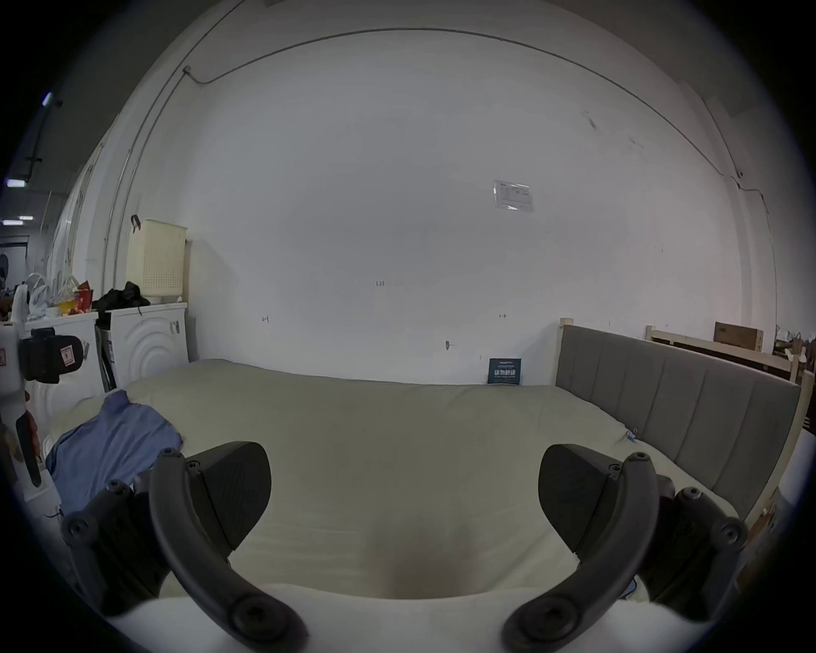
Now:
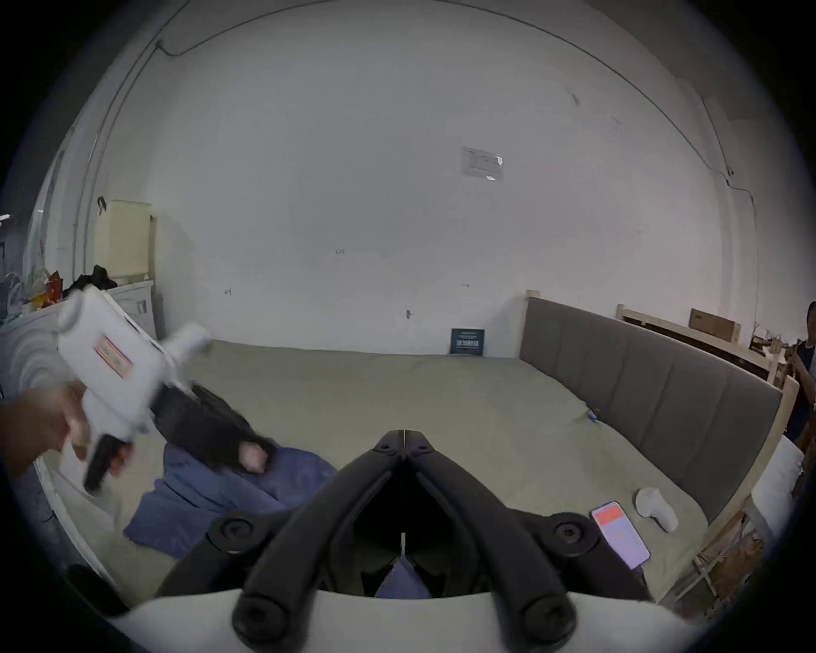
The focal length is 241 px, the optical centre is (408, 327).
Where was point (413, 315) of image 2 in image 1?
[452, 346]
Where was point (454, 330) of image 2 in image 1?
[492, 360]
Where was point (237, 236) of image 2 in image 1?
[276, 265]
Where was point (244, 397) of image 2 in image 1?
[288, 424]
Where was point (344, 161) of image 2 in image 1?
[382, 195]
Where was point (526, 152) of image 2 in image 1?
[552, 182]
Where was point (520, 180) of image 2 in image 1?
[549, 210]
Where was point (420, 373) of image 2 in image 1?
[462, 402]
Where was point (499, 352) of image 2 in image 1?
[535, 380]
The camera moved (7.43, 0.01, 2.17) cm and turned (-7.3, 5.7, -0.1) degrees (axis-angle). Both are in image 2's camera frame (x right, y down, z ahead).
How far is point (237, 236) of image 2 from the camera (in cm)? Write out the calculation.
Same point in image 1: (276, 265)
Lens distortion: too large to triangulate
Depth ≈ 99.3 cm
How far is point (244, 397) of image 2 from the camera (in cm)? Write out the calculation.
Same point in image 1: (288, 424)
Lens distortion: too large to triangulate
Depth ≈ 60.8 cm
